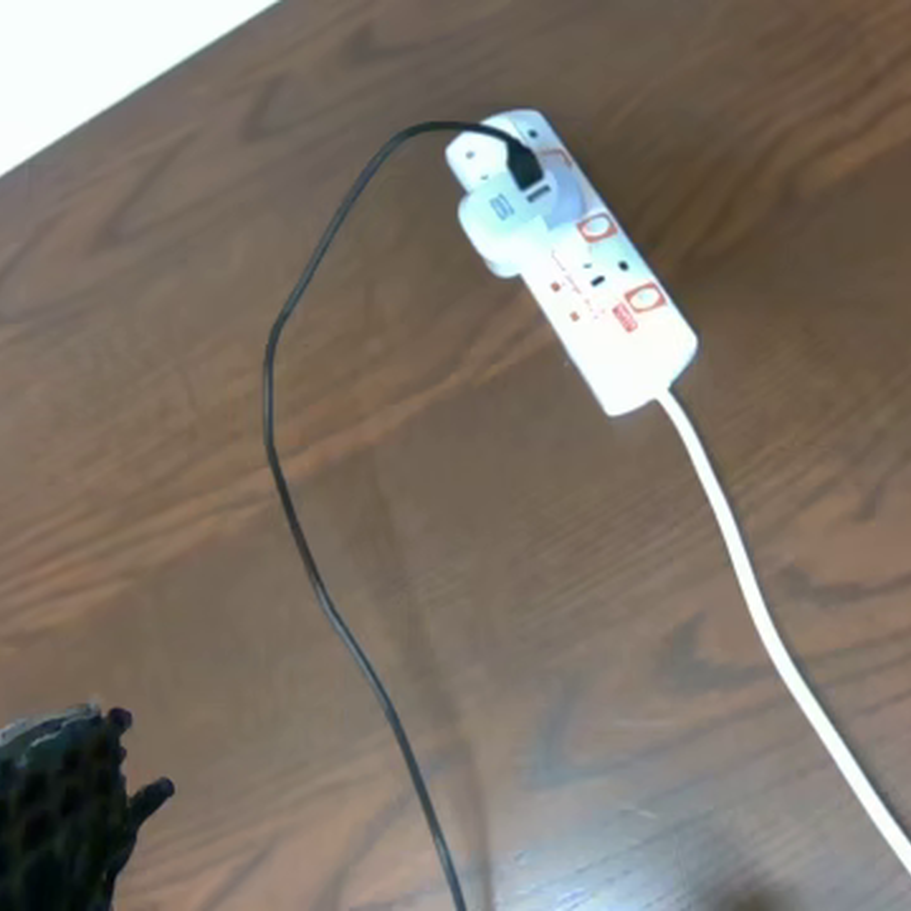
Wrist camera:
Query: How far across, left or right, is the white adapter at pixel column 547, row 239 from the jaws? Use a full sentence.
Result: With respect to the gripper tips, the lateral displacement of the white adapter at pixel column 547, row 239 is 0.9 inches to the right.
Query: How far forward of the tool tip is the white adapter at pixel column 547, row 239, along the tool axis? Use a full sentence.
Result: In the pointing direction, the distance still to close between the jaws and the white adapter at pixel column 547, row 239 is 16.2 inches.
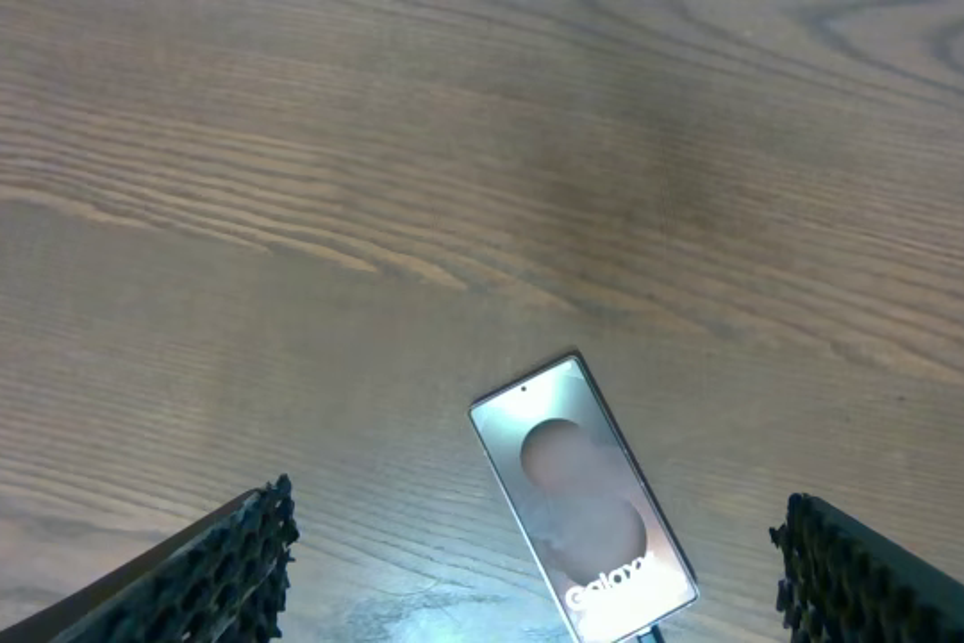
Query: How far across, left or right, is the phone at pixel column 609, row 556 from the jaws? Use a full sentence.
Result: With respect to the gripper tips, the lateral displacement of the phone is 1.5 inches to the right.
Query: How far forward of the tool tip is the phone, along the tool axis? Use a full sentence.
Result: In the pointing direction, the distance still to close between the jaws and the phone is 7.2 inches.
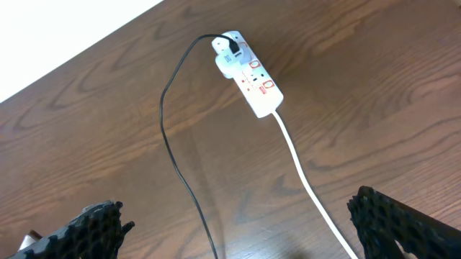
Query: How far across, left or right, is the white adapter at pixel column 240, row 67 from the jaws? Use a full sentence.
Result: With respect to the gripper tips, the lateral displacement of the white adapter at pixel column 240, row 67 is 0.9 inches to the right.
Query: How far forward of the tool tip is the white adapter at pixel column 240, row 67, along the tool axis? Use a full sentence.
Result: In the pointing direction, the distance still to close between the jaws and the white adapter at pixel column 240, row 67 is 16.2 inches.
